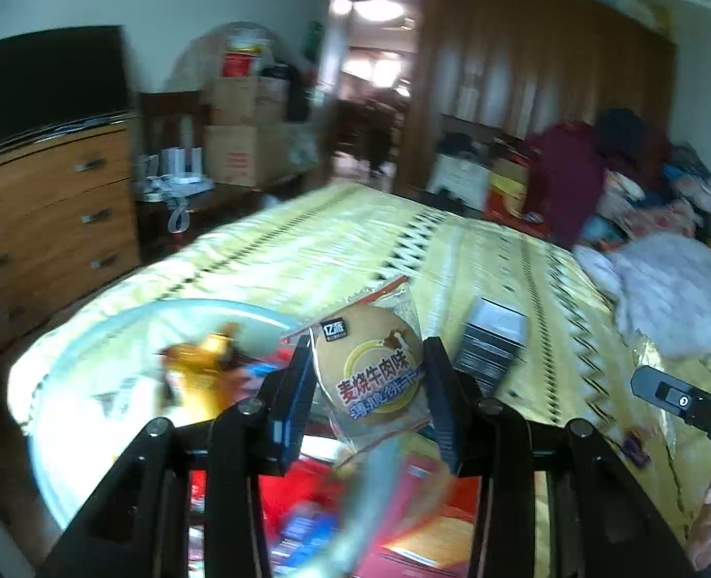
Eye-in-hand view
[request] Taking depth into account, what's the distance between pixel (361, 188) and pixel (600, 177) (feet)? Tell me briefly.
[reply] Around 4.3 feet, point to point.
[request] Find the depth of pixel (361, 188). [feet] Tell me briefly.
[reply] The depth is 4.2 feet.
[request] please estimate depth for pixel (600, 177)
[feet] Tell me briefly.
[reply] It's 4.0 feet away.
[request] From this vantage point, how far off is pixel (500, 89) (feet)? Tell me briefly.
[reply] About 5.1 feet from the camera.
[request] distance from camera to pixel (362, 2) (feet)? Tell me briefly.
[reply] Approximately 7.2 feet.
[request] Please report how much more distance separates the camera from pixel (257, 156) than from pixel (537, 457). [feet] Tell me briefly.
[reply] by 4.5 feet
